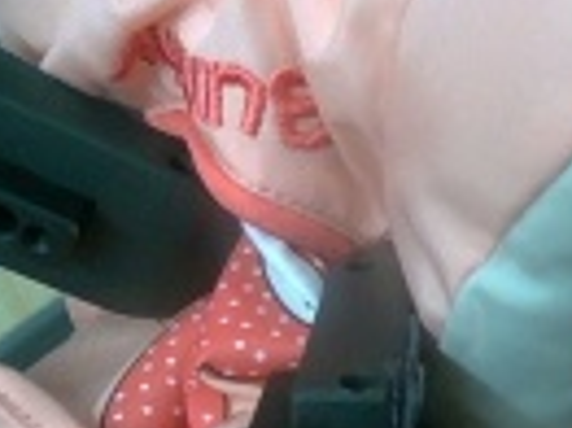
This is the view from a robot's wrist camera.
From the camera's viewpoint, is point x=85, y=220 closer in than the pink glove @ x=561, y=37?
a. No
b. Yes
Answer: a
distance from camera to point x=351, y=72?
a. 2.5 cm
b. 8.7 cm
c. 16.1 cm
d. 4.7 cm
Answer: b
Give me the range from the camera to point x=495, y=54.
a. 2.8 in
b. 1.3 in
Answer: a
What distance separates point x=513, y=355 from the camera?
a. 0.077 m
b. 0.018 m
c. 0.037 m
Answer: a
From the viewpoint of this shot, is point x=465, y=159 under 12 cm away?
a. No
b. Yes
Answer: b
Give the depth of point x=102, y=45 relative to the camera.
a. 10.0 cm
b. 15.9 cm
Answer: a
